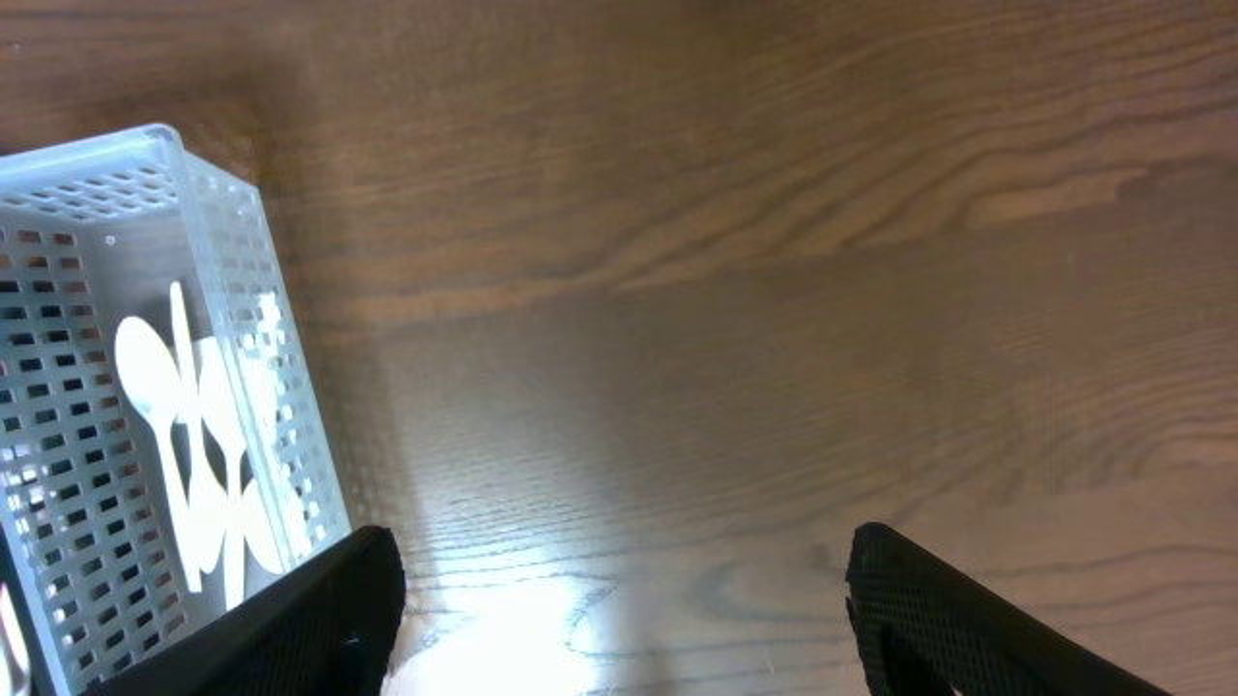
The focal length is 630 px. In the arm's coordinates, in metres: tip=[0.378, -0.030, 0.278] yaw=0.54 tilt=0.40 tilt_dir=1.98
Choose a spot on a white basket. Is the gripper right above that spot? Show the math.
White basket: at (126, 219)
Spot straight below the gripper: (589, 386)
Error right in the picture ≈ -0.269 m
Error up in the picture ≈ 0.098 m
Picture right, in the arm's axes = (cos(yaw), sin(yaw)) = (cos(0.54), sin(0.54)) = (0.858, 0.514)
Picture up, in the arm's axes = (-sin(yaw), cos(yaw)) = (-0.514, 0.858)
Move = error right × picture right + error up × picture up = -0.269 × (0.858, 0.514) + 0.098 × (-0.514, 0.858) = (-0.281, -0.054) m
Goal = tip + move = (0.378, -0.030) + (-0.281, -0.054) = (0.097, -0.084) m
Distance to move = √((-0.281)² + (-0.054)²) = 0.286 m
Lined up (within 0.02 m)? 0.286 ≥ 0.02, so no
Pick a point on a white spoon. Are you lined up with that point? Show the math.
White spoon: at (144, 358)
Spot straight below the gripper: (589, 386)
Error right in the picture ≈ -0.254 m
Error up in the picture ≈ 0.018 m
Picture right, in the arm's axes = (cos(yaw), sin(yaw)) = (cos(0.54), sin(0.54)) = (0.858, 0.514)
Picture up, in the arm's axes = (-sin(yaw), cos(yaw)) = (-0.514, 0.858)
Move = error right × picture right + error up × picture up = -0.254 × (0.858, 0.514) + 0.018 × (-0.514, 0.858) = (-0.227, -0.115) m
Goal = tip + move = (0.378, -0.030) + (-0.227, -0.115) = (0.151, -0.145) m
Distance to move = √((-0.227)² + (-0.115)²) = 0.254 m
Lined up (within 0.02 m)? 0.254 ≥ 0.02, so no
